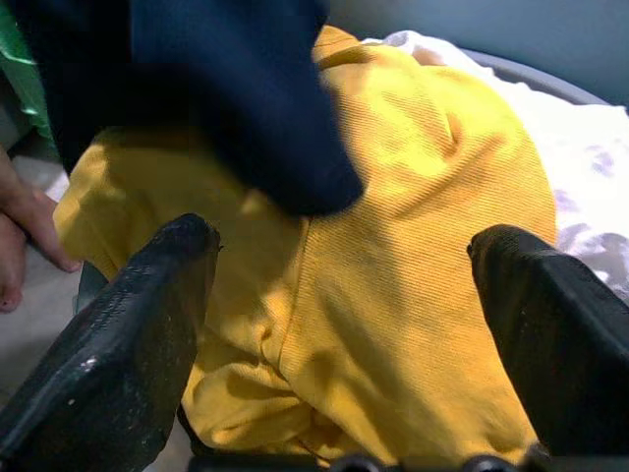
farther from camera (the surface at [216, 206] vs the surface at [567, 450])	The surface at [216, 206].
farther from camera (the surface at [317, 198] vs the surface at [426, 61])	The surface at [426, 61].
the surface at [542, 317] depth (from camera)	0.072 metres.
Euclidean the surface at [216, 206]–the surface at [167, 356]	0.085 metres.
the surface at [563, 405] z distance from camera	0.067 metres.
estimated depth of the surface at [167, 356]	0.069 metres.
